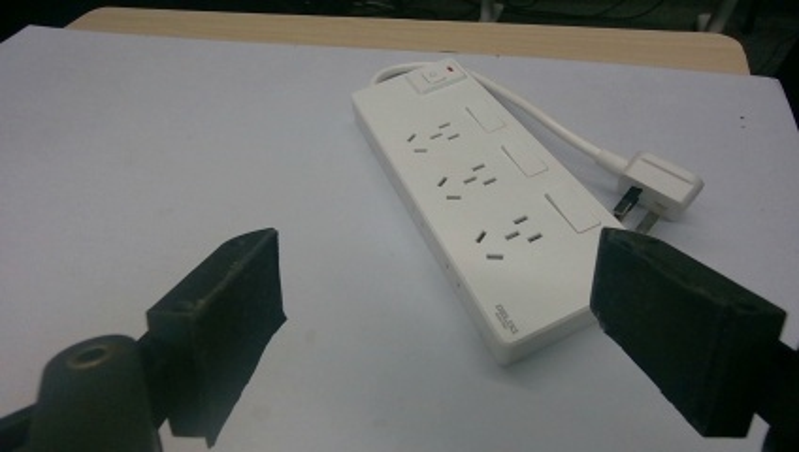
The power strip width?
roughly 8.7 cm
